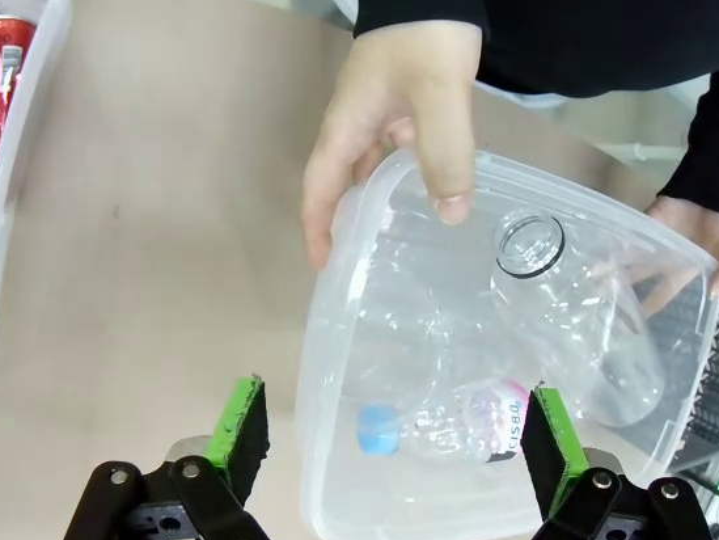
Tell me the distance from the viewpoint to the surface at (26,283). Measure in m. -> 0.280 meters
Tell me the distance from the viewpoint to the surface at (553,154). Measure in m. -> 0.421 meters
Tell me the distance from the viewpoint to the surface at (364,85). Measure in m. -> 0.227 meters
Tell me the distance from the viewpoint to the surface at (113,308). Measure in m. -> 0.316 meters
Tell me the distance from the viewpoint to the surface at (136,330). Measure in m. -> 0.328 meters
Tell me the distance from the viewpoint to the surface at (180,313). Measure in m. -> 0.345 meters
